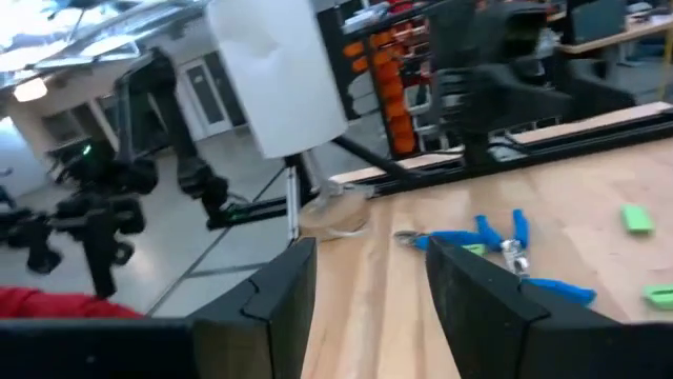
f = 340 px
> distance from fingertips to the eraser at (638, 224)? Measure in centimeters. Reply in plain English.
The distance from the fingertips to the eraser at (638, 224) is 45.0 cm.
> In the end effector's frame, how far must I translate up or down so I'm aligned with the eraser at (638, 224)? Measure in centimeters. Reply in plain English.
In the gripper's frame, the vertical correction needed to align with the eraser at (638, 224) is 12.0 cm down.
